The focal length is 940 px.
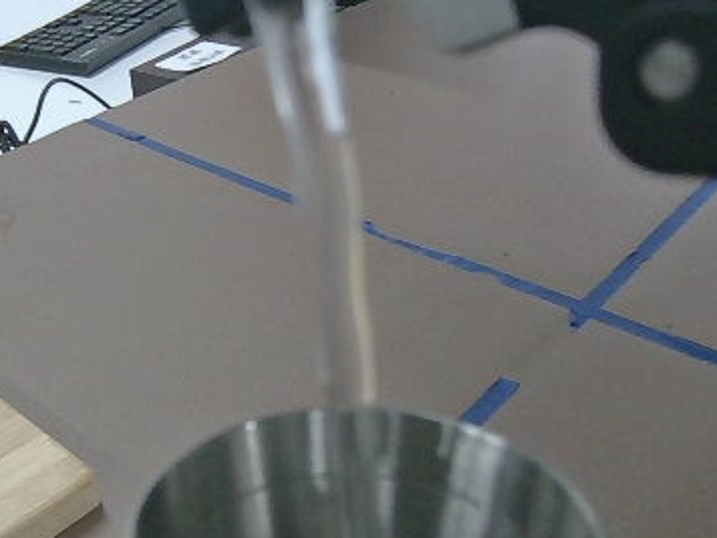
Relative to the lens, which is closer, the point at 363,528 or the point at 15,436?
the point at 363,528

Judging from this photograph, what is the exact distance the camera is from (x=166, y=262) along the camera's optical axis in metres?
0.517

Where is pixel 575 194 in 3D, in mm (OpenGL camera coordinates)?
(130, 45, -582)

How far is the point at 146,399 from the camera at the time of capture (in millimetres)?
417

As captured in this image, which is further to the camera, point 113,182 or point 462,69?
point 462,69

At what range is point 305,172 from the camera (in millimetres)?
584

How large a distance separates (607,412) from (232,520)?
28.0 centimetres

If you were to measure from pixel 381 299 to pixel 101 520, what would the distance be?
0.191 meters

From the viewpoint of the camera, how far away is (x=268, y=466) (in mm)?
169

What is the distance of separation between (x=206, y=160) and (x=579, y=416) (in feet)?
1.052

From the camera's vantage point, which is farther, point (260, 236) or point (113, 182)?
point (113, 182)

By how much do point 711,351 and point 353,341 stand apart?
165mm

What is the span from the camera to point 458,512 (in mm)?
173

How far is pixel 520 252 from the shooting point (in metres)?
0.525

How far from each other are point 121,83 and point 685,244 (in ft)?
2.253

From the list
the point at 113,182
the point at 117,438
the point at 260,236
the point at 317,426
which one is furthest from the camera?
the point at 113,182

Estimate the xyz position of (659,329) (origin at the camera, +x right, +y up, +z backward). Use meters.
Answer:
(0.143, -0.029, -0.466)

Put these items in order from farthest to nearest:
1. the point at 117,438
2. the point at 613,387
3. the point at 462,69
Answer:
the point at 462,69 → the point at 613,387 → the point at 117,438

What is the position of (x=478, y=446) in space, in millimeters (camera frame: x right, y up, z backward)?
(21, -32, -171)

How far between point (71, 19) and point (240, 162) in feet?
2.146

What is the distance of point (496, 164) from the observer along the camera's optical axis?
617 mm

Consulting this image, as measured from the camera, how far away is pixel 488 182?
0.598 m

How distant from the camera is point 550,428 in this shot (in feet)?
1.328
